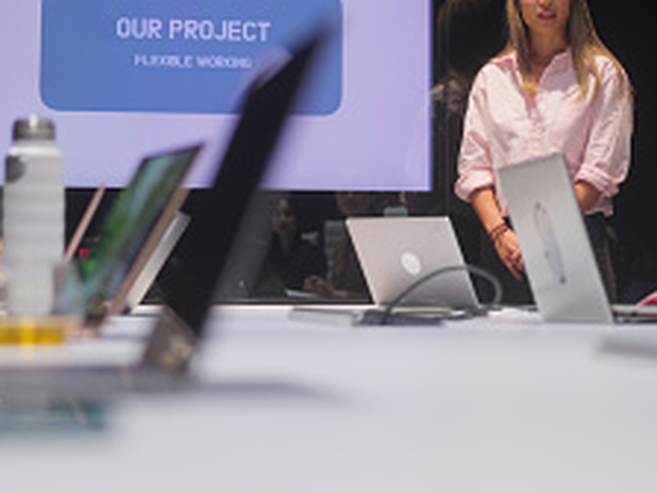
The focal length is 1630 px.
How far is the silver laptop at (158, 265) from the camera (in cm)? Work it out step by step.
Edge pixels: (185, 214), (127, 312)
True span ≈ 23.1 cm
Apparent span = √((185 - 127)² + (312 - 214)²) = 114 px
Distance from the camera = focal length · true span / apparent span = 1630 · 23.1 / 114 = 330.3 cm
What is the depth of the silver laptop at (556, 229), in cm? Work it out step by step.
Edge pixels: (528, 159), (578, 323)
True span ≈ 28.0 cm
Apparent span = √((578 - 528)² + (323 - 159)²) = 171 px
Distance from the camera = focal length · true span / apparent span = 1630 · 28.0 / 171 = 266.9 cm
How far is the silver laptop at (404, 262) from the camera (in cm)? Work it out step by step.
Edge pixels: (346, 220), (476, 305)
True span ≈ 29.3 cm
Apparent span = √((476 - 346)² + (305 - 220)²) = 155 px
Distance from the camera = focal length · true span / apparent span = 1630 · 29.3 / 155 = 308.1 cm
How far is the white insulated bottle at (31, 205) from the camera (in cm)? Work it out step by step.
Edge pixels: (33, 115), (31, 317)
True span ≈ 22.9 cm
Apparent span = √((33 - 31)² + (317 - 115)²) = 202 px
Distance from the camera = focal length · true span / apparent span = 1630 · 22.9 / 202 = 184.8 cm
